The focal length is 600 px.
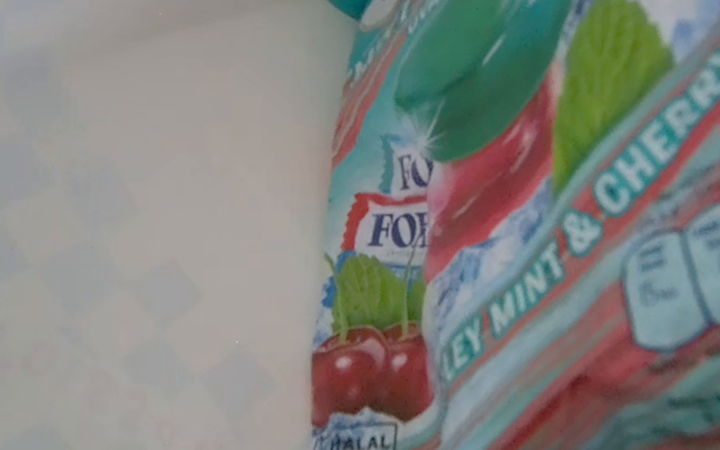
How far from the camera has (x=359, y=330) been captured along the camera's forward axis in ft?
0.602

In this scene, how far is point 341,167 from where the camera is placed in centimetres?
20.8

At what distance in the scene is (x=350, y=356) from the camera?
7.19 inches

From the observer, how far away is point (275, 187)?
0.213 m

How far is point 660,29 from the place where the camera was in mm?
79

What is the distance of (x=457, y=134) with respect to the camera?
146 mm

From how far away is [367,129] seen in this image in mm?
195

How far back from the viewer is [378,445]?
0.543 ft

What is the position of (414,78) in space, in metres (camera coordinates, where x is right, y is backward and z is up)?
(0.016, -0.168, 0.039)

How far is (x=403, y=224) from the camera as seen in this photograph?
178mm
